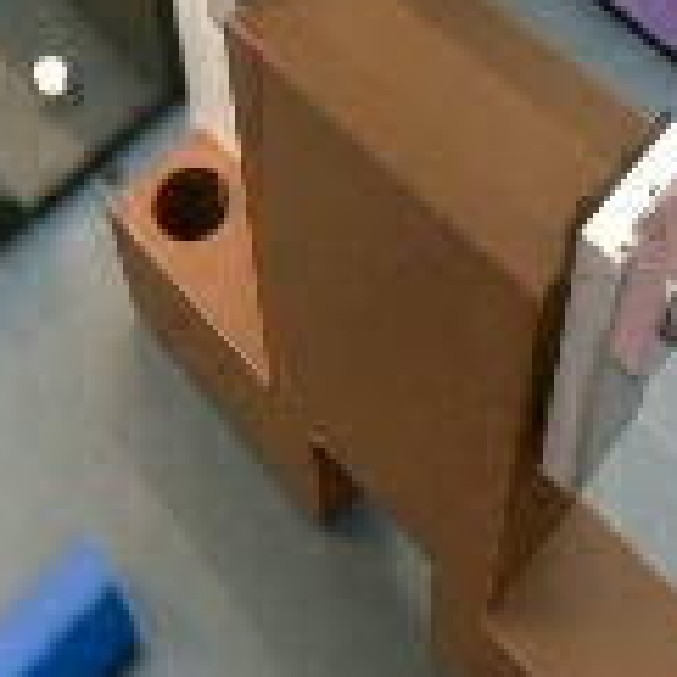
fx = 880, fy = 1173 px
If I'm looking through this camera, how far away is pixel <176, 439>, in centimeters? 22.3 centimeters
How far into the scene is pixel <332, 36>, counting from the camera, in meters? 0.134 meters
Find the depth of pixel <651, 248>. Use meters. 0.104 meters
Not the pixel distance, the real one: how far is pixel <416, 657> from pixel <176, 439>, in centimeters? 7.4 centimeters
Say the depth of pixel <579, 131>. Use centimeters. 12.3 centimeters
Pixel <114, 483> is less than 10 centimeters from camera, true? no
